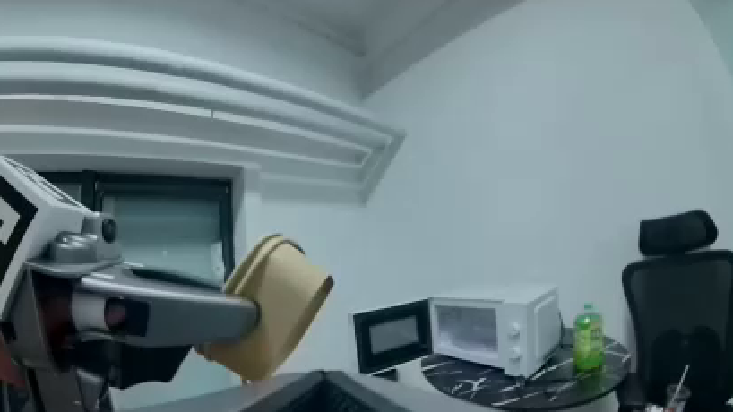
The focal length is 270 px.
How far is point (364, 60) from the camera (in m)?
2.27
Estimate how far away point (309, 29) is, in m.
2.05
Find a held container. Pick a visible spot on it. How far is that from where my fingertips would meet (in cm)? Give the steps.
Where the fingertips would meet: pixel (311, 362), depth ≈ 10.7 cm
Held container: pixel (278, 283), depth ≈ 17.4 cm
Ahead = object depth - fingertip depth = 17.4 - 10.7 = 6.7 cm
Right of the fingertips ≈ -2.6 cm
Down from the fingertips ≈ -2.1 cm
Distance = sqrt(ahead^2 + right^2 + down^2) = sqrt(6.7^2 + (-2.6)^2 + (-2.1)^2) = 7.5 cm
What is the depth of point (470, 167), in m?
1.49
